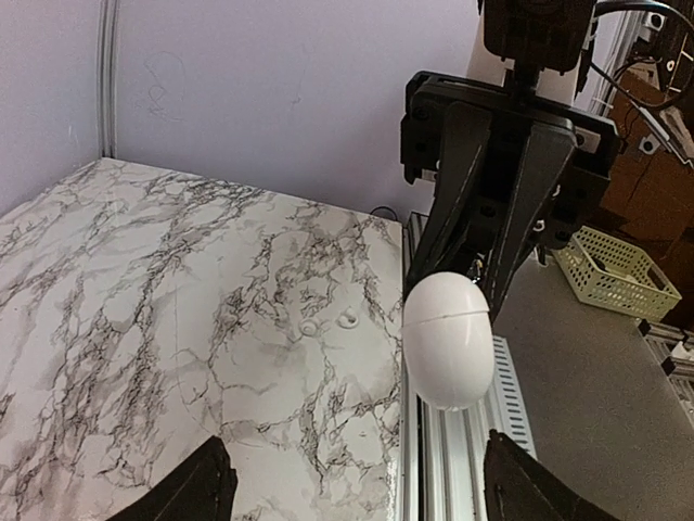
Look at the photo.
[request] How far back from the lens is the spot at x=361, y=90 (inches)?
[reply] 24
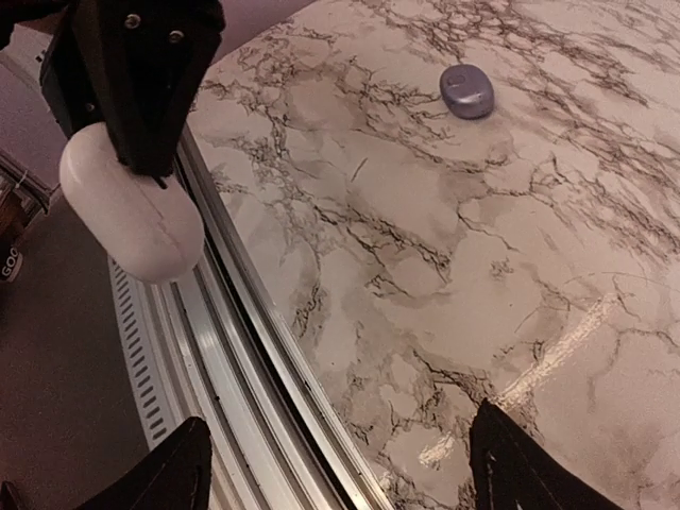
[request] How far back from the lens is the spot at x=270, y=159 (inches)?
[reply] 14
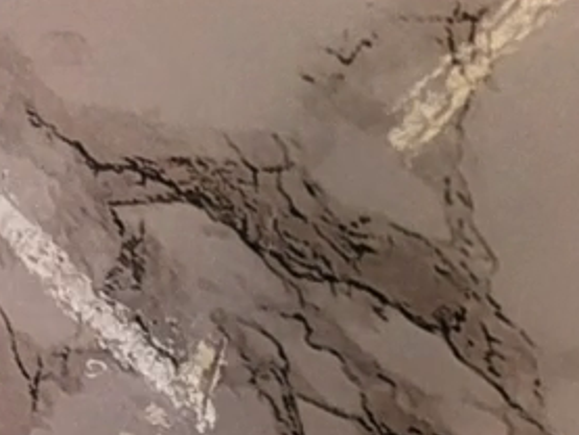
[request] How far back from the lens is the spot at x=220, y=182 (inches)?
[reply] 5
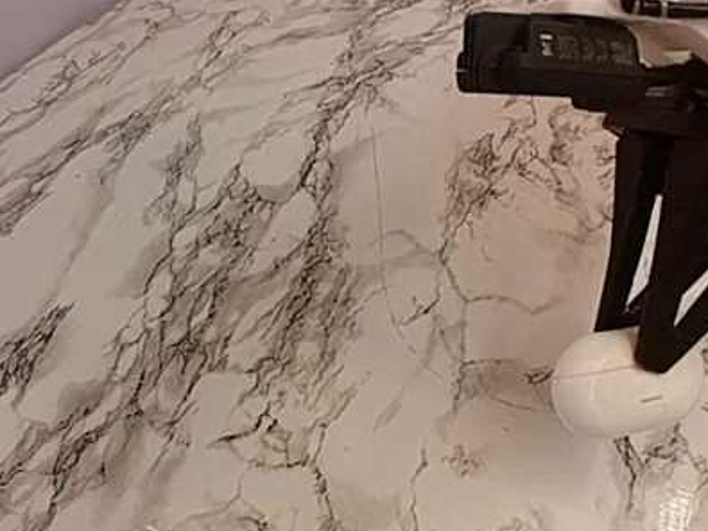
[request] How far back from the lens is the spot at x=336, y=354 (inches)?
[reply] 12
